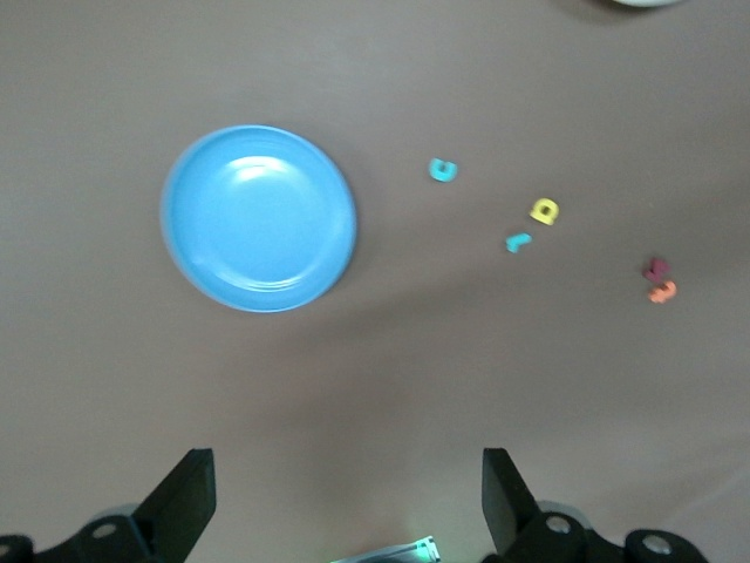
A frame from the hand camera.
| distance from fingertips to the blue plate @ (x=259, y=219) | 37cm |
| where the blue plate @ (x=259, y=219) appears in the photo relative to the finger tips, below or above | above |
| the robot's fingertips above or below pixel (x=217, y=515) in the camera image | above |
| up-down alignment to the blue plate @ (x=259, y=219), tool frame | up by 11cm |
